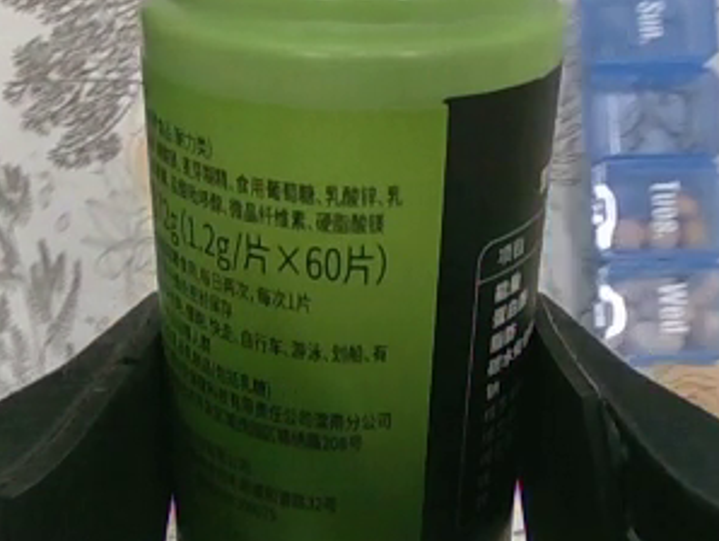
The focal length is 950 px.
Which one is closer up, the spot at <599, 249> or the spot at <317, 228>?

spot at <317, 228>

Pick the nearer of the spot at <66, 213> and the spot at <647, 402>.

spot at <647, 402>

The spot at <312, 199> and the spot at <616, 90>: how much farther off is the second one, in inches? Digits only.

7

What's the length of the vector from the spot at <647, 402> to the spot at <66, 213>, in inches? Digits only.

9

